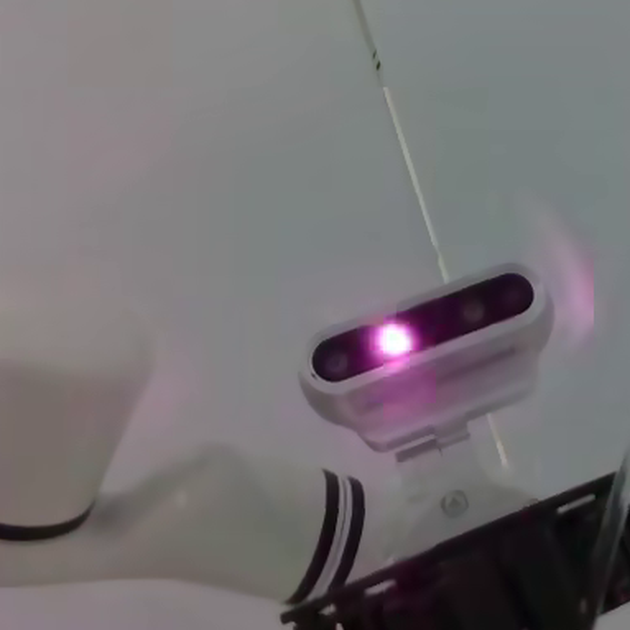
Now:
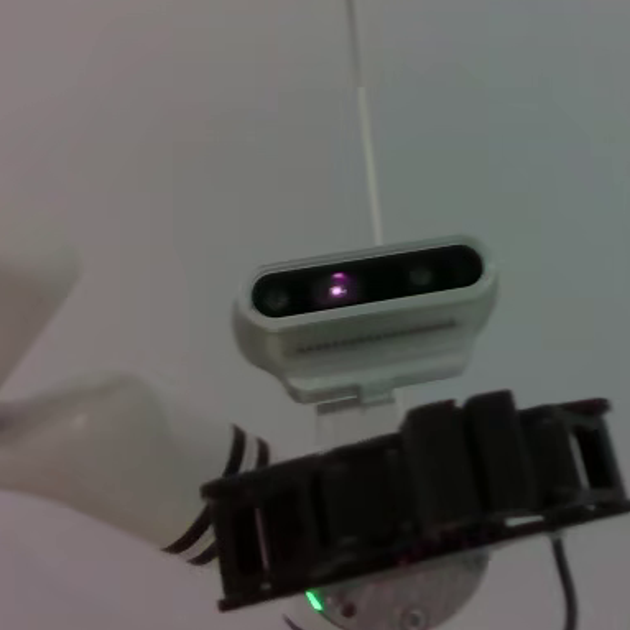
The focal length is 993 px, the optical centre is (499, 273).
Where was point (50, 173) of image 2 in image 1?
[131, 251]
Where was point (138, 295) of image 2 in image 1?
[233, 347]
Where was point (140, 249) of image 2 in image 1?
[226, 304]
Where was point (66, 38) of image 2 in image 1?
[119, 124]
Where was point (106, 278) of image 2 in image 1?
[200, 338]
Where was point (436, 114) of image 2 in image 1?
[473, 120]
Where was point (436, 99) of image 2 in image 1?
[470, 106]
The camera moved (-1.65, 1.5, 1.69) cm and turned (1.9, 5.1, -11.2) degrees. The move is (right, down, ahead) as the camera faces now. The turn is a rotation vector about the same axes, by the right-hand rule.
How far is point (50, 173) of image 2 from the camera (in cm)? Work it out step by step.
Same point in image 1: (131, 251)
Lens distortion: small
Corrected for the turn = (131, 251) rotated by (-1.9, -5.1, 11.2) degrees = (37, 201)
Shift in y = 201 - 173 = 28 px
Pixels from centre = 201 - 273 = -72 px
Depth = (focal length · move down - pixels from centre · move ahead) / shift = (993 · 1.5 - (-72) · 1.69) / 28 = (1489.5 - (-121.68)) / 28 = 1611.18 / 28 = 57.5 cm
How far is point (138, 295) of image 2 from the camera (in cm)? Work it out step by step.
Same point in image 1: (233, 347)
Lens distortion: small
Corrected for the turn = (233, 347) rotated by (-1.9, -5.1, 11.2) degrees = (123, 319)
Shift in y = 319 - 295 = 24 px
Pixels from centre = 319 - 273 = 46 px
Depth = (focal length · move down - pixels from centre · move ahead) / shift = (993 · 1.5 - 46 · 1.69) / 24 = (1489.5 - 77.74) / 24 = 1411.76 / 24 = 58.8 cm
